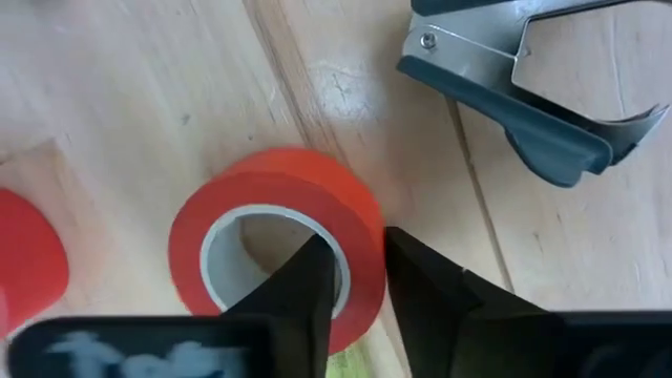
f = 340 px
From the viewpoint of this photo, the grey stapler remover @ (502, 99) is 78 millimetres away.
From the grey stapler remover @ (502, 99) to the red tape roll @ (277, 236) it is 81 millimetres.
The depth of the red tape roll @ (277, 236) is 120 millimetres.
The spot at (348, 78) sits 101 millimetres from the camera.
